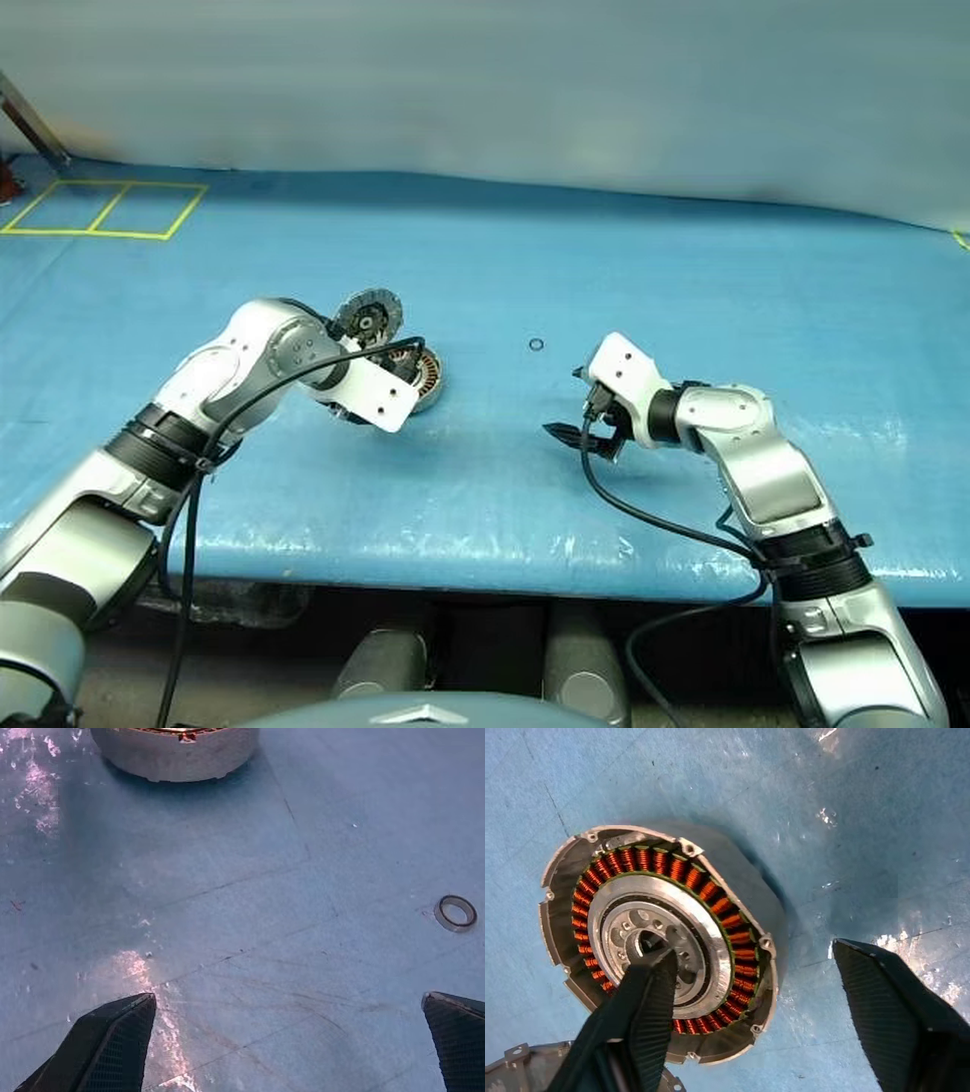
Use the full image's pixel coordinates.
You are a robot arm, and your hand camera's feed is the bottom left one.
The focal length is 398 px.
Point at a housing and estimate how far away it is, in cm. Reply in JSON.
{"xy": [175, 750], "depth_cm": 20.0}
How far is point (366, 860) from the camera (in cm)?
21.0
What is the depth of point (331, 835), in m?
0.218
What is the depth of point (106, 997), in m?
0.154
